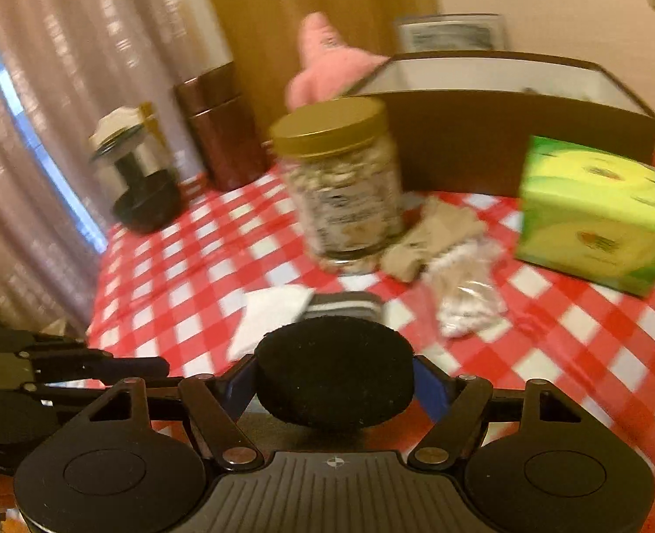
distance camera the spot at (499, 23)
No need to be exact. 444 millimeters
Let me know the depth of the spot at (504, 370). No need to be exact. 194 millimeters
please estimate depth for the spot at (601, 414)
No need to be exact. 142 millimeters
Depth reading at the spot at (423, 148)? No need to be exact. 317 millimeters
depth from camera for the spot at (447, 39)
No need to be exact. 496 millimeters
The spot at (297, 423) is how far from the camera? No need to be exact. 119 millimeters
